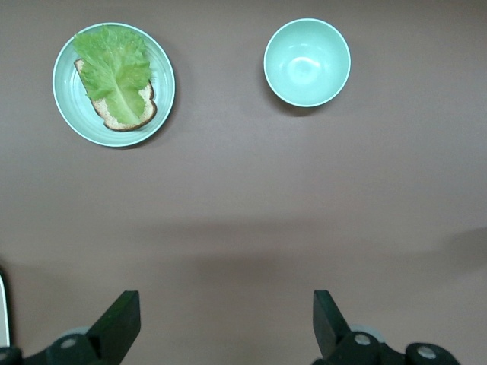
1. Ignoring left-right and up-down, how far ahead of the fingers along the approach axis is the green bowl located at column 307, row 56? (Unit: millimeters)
Roughly 354 mm.
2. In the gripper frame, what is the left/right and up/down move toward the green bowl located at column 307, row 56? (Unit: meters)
Right by 0.113 m, up by 0.250 m.
